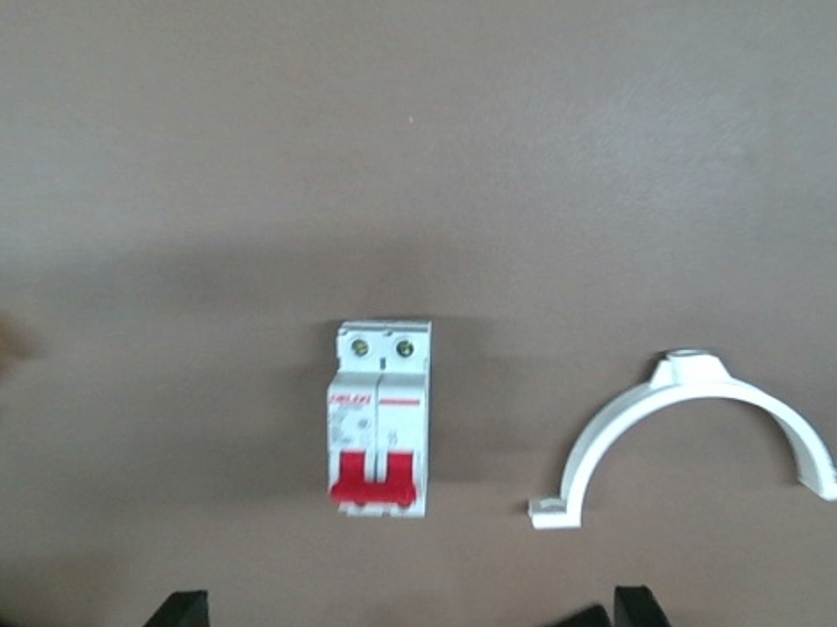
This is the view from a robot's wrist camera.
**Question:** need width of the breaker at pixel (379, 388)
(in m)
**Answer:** 0.04 metres

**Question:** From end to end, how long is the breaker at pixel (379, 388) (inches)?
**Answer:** 3 inches

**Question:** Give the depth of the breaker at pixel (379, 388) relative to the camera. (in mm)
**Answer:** 259 millimetres

